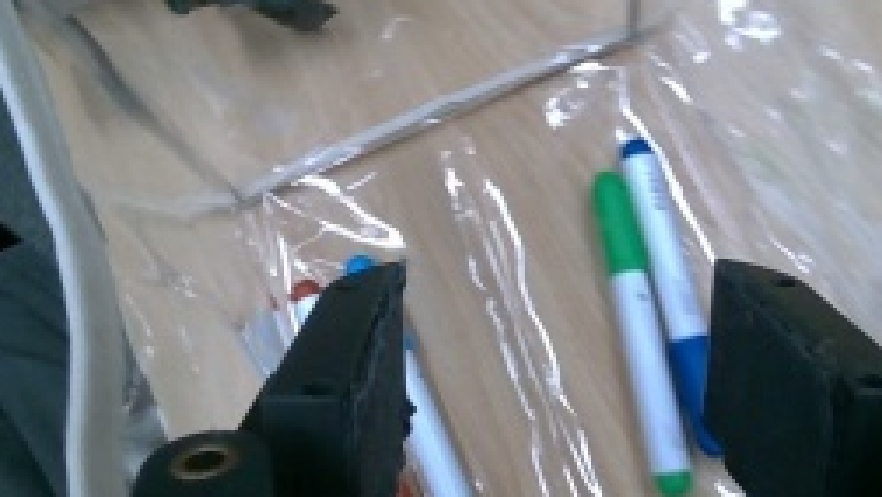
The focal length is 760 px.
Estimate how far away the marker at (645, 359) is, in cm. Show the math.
Real size ≈ 13.3 cm
Opposite edges: (604, 172), (676, 496)
Apparent size = √((676 − 604)² + (496 − 172)²) = 332 px
Depth = focal length × real size ÷ apparent size = 760 × 13.3 ÷ 332 = 30.4 cm
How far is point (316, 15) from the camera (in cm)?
35.8
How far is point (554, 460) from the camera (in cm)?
30.5
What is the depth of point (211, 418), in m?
0.322
